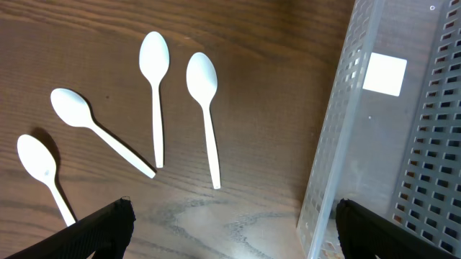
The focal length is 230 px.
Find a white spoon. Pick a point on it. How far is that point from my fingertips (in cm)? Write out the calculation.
Where the fingertips would meet: at (230, 212), depth: about 9.5 cm
White spoon: at (154, 55), depth: about 28.6 cm
Ahead = object depth - fingertip depth = 28.6 - 9.5 = 19.1 cm
Right of the fingertips: about -9.5 cm
Down from the fingertips: about -12.5 cm
Total distance = sqrt(ahead^2 + right^2 + down^2) = sqrt(19.1^2 + (-9.5)^2 + (-12.5)^2) = 24.7 cm
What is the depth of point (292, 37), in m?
0.28
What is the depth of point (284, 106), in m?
0.29
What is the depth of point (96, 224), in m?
0.07
